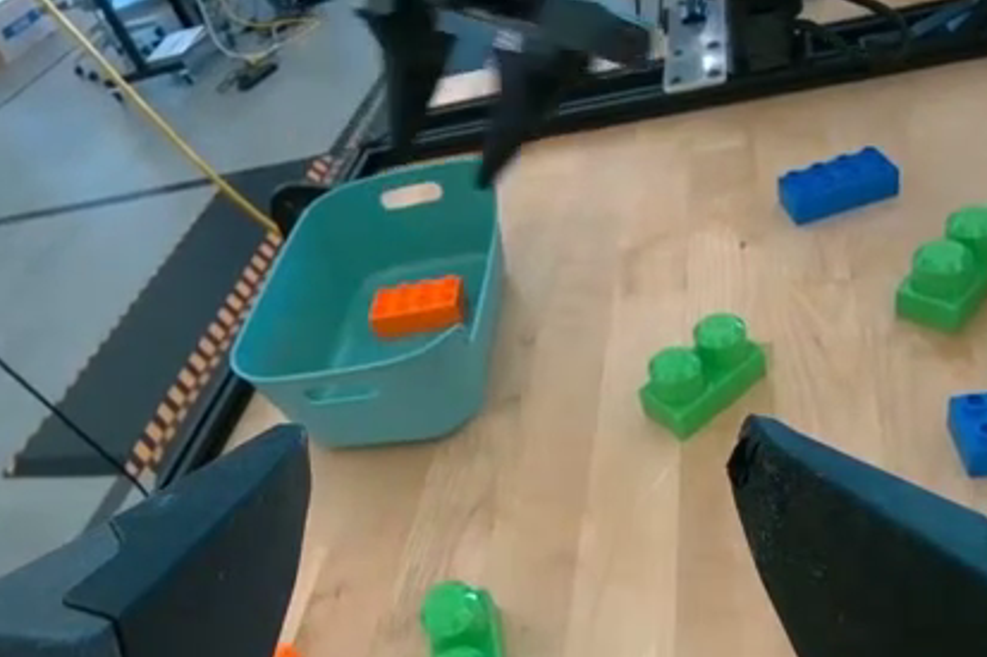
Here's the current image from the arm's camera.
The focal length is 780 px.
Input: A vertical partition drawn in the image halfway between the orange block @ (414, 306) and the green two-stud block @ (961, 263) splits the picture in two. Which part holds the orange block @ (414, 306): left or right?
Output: Left.
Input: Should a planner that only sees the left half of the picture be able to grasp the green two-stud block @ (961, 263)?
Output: No.
